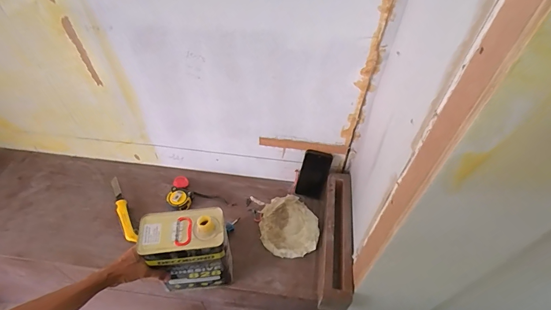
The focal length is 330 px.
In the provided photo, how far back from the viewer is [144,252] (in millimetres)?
647

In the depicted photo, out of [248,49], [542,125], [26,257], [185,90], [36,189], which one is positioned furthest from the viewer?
[36,189]

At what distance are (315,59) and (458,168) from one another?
41.6 centimetres

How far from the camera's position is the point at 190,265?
0.70 m

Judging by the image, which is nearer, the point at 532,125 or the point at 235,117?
the point at 532,125

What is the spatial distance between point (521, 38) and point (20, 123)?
1243 millimetres

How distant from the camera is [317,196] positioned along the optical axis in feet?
3.37

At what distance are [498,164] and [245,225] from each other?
694 mm

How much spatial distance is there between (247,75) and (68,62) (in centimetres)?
44.9

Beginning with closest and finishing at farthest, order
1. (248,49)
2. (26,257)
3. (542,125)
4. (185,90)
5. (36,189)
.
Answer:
(542,125) < (248,49) < (185,90) < (26,257) < (36,189)

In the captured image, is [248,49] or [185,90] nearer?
[248,49]

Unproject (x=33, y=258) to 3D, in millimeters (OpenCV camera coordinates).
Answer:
(-669, 287, 910)

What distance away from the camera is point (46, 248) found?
0.91 metres

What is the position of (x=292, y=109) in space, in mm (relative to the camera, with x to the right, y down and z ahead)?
(43, -115, 830)

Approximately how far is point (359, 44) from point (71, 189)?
3.079ft

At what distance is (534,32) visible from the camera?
0.812 ft

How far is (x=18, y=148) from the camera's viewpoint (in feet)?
3.66

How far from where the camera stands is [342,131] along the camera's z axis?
33.65 inches

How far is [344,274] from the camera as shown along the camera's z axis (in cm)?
77.1

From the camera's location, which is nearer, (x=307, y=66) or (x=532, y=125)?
(x=532, y=125)

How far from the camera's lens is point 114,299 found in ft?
3.56

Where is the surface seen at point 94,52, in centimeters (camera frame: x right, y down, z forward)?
(-42.1, -23.9, 76.6)

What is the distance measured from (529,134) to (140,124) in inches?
35.70
